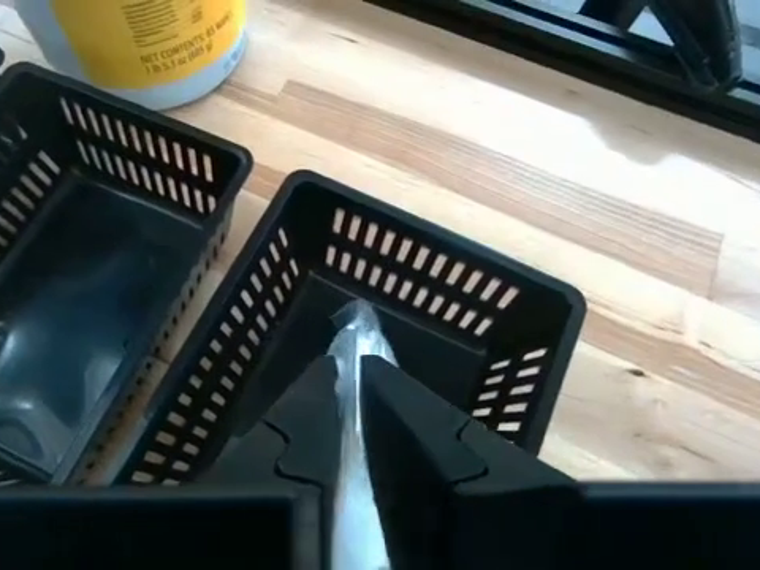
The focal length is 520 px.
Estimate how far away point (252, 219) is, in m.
0.242
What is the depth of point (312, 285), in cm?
22.6
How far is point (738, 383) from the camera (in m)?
0.209
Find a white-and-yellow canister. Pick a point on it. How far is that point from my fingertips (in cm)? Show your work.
Where the fingertips would meet: pixel (357, 374), depth ~ 10.9 cm
White-and-yellow canister: pixel (154, 49), depth ~ 23.0 cm
Forward = object depth - fingertip depth = 23.0 - 10.9 = 12.1 cm
Right of the fingertips ~ -7.9 cm
Down from the fingertips ~ -12.5 cm
Distance = sqrt(forward**2 + right**2 + down**2) = sqrt(12.1**2 + (-7.9)**2 + (-12.5)**2) = 19.1 cm
